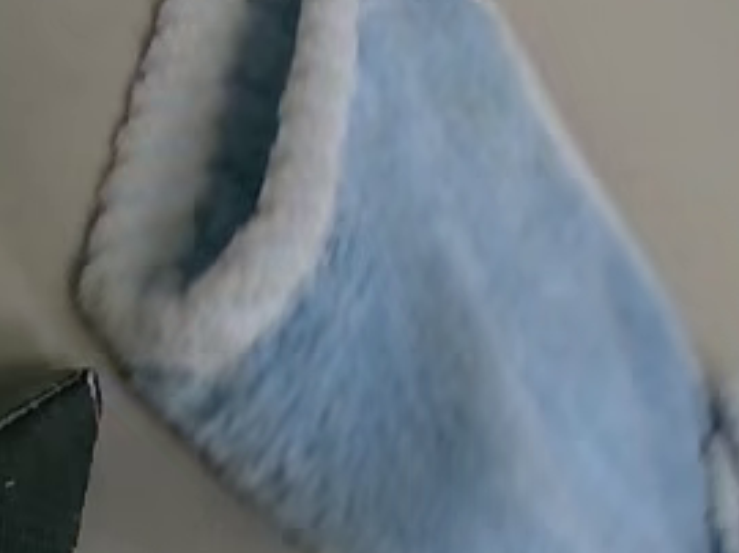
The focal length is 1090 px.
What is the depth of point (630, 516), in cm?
20.5
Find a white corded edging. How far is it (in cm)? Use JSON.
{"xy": [165, 324], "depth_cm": 10.0}
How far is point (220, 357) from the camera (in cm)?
10.1
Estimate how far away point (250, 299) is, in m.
0.100
